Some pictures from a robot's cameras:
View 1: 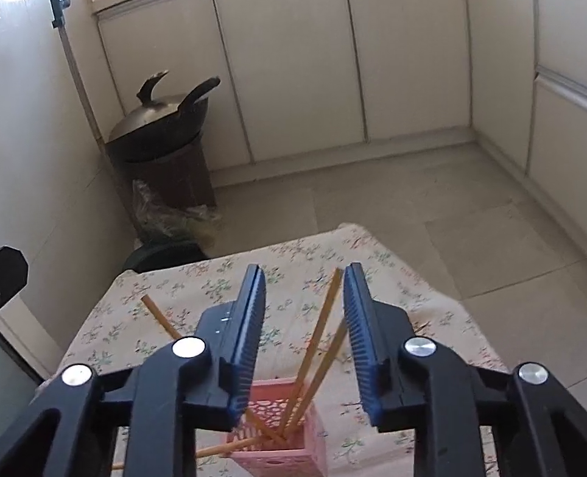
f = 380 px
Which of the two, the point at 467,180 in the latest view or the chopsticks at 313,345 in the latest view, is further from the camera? point at 467,180 in the latest view
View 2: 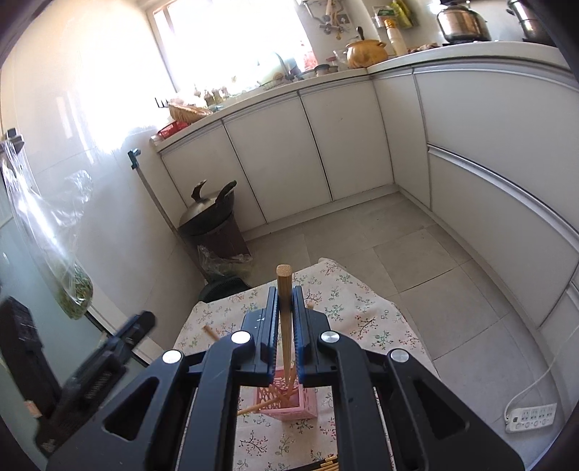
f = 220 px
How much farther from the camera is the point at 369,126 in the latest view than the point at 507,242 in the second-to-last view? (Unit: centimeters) 15.0
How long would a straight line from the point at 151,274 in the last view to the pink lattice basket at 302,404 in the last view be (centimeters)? 76.8
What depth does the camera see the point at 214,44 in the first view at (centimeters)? 102.3
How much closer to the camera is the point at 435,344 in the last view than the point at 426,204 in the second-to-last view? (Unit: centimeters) 55.8
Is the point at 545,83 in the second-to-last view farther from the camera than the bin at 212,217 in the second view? no
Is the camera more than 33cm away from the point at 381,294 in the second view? yes
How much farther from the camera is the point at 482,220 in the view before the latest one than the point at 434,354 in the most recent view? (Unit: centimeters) 46.5
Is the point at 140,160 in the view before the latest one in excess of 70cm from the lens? yes
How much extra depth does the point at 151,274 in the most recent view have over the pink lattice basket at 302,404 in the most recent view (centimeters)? 52.0
